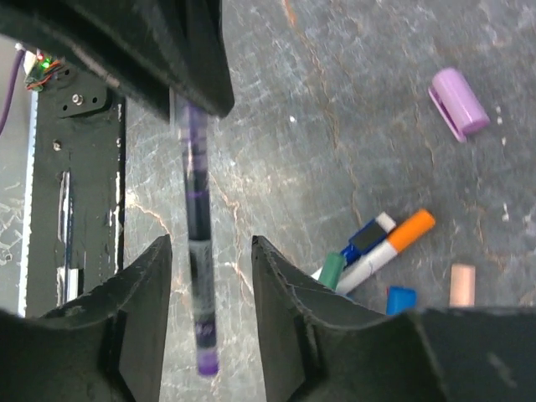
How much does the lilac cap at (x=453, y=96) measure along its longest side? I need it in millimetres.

Around 42 mm.

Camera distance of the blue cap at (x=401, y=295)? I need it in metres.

Around 0.209 m.

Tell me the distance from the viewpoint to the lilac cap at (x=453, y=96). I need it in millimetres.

Around 220 mm.

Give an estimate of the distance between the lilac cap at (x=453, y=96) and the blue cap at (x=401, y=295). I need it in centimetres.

Around 12.5 cm.

